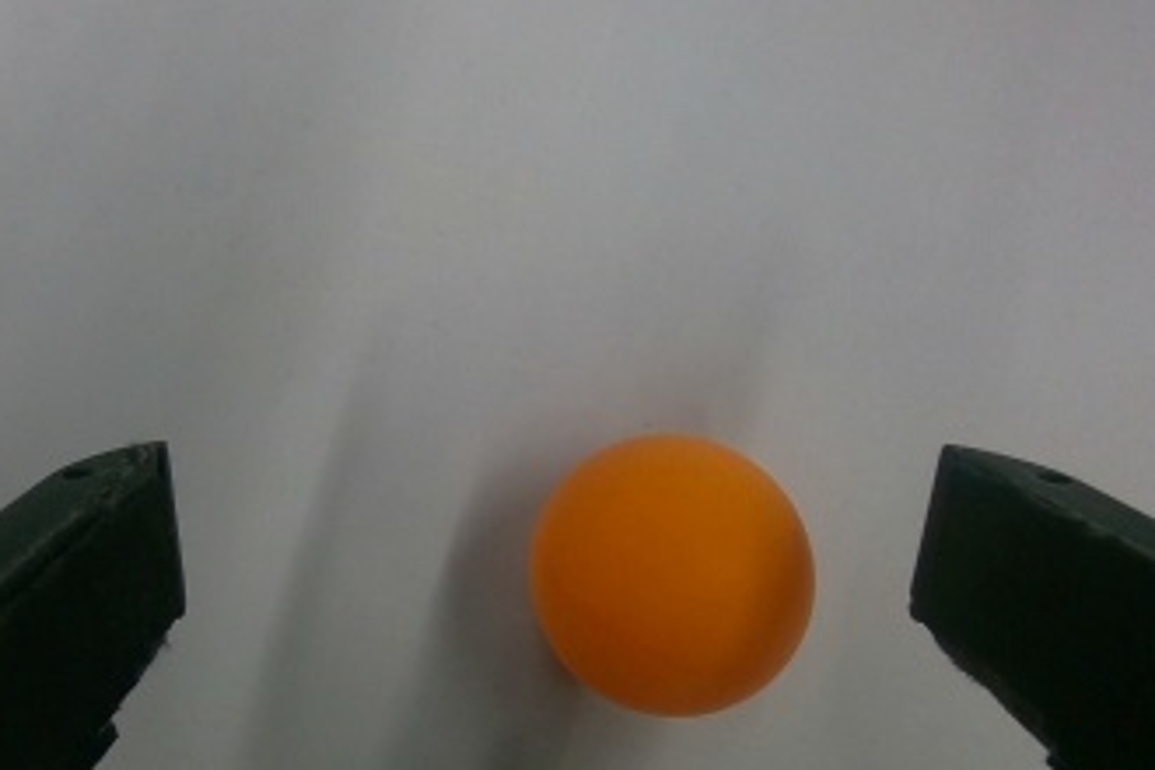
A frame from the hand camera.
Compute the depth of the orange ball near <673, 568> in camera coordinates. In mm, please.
99
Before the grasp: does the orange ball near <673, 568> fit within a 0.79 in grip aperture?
no
